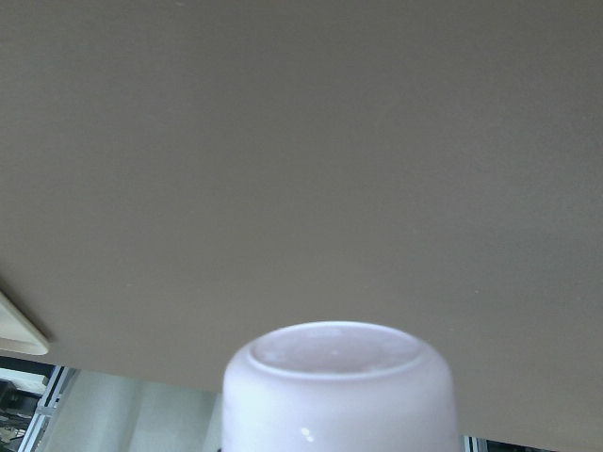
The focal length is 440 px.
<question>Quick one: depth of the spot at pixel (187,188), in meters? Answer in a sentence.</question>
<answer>The spot at pixel (187,188) has a depth from the camera of 0.278 m.</answer>
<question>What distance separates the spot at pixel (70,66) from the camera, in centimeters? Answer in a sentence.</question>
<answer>From the lens, the spot at pixel (70,66) is about 21.2 cm away.</answer>
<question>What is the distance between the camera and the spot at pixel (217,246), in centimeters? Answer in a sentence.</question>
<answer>Seen from the camera, the spot at pixel (217,246) lies at a depth of 32.8 cm.</answer>
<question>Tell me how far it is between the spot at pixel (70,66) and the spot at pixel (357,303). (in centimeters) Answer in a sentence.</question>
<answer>The estimated distance from the spot at pixel (357,303) to the spot at pixel (70,66) is 26.9 cm.</answer>
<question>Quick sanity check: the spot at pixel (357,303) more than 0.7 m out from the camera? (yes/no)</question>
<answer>No</answer>
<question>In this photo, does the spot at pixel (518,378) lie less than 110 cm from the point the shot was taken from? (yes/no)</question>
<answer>Yes</answer>
